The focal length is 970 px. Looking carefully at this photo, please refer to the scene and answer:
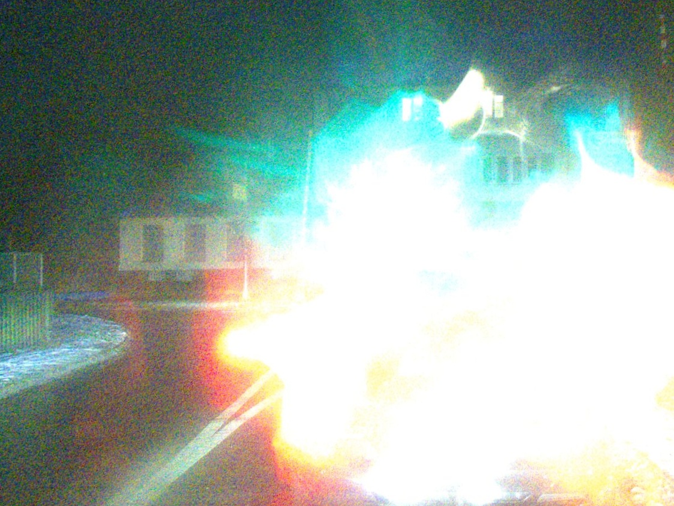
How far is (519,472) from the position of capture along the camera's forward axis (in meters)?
4.70

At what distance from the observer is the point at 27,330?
622 inches

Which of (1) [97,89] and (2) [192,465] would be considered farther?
(1) [97,89]

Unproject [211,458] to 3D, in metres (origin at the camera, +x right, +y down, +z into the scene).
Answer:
(-0.98, 1.54, 7.75)

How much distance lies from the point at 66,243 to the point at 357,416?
60048 millimetres

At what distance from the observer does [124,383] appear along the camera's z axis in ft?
42.5

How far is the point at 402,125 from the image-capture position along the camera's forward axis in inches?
1964

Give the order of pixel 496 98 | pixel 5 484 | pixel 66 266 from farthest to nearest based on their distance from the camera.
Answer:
1. pixel 66 266
2. pixel 496 98
3. pixel 5 484

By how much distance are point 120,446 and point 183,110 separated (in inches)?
2495

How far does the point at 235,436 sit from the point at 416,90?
42.5 metres

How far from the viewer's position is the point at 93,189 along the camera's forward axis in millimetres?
67245

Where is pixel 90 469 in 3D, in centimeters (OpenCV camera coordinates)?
(-186, 157, 758)

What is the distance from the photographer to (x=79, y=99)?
6907 centimetres

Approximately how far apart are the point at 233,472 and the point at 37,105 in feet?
227

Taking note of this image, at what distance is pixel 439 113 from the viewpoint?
162 ft

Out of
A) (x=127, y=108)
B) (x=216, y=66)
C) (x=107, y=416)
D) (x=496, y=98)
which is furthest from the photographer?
(x=216, y=66)

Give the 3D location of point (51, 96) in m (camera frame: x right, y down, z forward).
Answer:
(-19.56, -10.29, 68.98)

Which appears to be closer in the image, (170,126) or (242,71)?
(170,126)

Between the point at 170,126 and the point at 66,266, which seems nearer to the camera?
the point at 66,266

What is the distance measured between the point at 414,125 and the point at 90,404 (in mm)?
39952

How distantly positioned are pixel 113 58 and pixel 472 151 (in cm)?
3857

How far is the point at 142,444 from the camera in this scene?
27.5 ft

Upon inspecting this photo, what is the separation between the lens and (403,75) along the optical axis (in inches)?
1980
